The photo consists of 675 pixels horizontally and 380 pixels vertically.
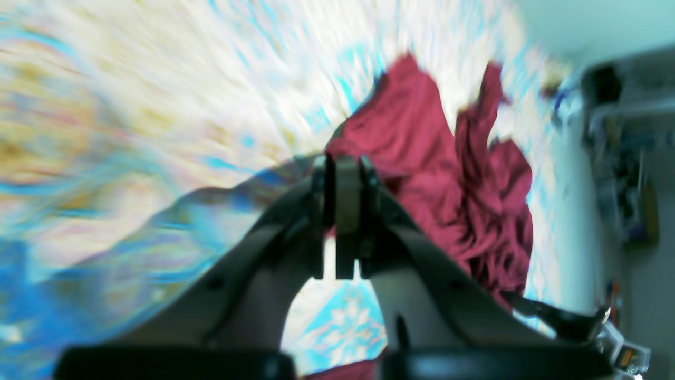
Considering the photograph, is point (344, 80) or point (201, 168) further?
point (344, 80)

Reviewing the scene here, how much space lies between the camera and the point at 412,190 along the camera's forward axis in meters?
0.330

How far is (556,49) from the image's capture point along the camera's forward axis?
823mm

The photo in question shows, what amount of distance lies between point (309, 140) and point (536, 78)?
30.65 inches

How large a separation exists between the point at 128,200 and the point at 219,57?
119 millimetres

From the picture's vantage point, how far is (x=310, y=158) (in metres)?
0.257

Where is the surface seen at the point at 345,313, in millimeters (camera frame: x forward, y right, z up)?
(269, 3, -113)

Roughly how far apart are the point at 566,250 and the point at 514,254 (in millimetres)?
489

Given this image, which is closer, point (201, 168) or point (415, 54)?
point (201, 168)

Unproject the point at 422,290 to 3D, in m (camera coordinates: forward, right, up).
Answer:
(0.063, 0.018, -0.021)

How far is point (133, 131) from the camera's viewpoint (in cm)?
17.4

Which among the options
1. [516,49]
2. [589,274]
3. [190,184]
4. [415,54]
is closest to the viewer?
[190,184]

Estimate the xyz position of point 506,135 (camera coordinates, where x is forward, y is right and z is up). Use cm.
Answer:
(58.5, 33.6, 11.7)

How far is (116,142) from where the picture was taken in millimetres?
169

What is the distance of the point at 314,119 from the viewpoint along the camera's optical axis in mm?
263

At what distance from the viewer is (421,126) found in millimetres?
363

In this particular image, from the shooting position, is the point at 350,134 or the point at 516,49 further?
the point at 516,49

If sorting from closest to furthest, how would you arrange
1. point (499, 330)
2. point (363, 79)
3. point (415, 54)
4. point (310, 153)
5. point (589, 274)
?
point (499, 330), point (310, 153), point (363, 79), point (415, 54), point (589, 274)

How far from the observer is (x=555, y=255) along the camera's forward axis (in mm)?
727

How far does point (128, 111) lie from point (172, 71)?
3.9 centimetres

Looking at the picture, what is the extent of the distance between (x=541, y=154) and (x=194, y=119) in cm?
82.0

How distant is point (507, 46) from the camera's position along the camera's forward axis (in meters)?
0.626

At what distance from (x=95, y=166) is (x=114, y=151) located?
0.51 inches
